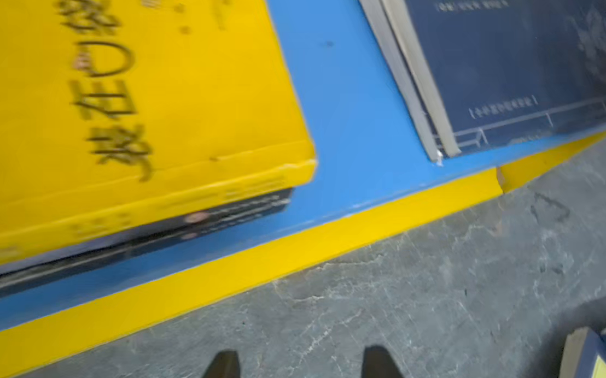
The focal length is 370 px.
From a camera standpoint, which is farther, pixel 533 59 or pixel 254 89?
pixel 533 59

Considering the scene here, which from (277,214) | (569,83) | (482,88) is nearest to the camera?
(277,214)

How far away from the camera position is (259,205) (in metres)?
0.15

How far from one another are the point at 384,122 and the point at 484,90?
0.06 meters

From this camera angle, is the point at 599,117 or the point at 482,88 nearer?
the point at 482,88

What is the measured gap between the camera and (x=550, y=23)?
0.23m

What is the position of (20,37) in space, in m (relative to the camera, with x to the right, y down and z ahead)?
(-0.085, -0.043, 0.106)

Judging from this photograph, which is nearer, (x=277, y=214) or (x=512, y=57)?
(x=277, y=214)

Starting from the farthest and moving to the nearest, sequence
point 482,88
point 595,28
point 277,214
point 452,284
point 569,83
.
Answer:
point 452,284 > point 595,28 > point 569,83 > point 482,88 > point 277,214

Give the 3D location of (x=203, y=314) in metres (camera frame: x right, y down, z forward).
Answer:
(-0.074, 0.087, 0.280)

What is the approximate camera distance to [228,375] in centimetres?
8.4

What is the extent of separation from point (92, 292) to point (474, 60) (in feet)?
0.70

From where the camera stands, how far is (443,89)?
19.1 cm

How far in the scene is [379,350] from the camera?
94mm

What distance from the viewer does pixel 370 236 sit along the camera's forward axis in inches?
13.08

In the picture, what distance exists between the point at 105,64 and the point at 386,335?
277 millimetres

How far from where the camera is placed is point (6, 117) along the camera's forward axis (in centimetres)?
9.8

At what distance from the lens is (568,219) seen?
40.2 cm

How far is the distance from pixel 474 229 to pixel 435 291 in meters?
0.08

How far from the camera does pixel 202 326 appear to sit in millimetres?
277

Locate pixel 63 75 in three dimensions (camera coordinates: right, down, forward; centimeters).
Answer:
(-7.2, -3.2, 10.6)

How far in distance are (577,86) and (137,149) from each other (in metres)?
0.25
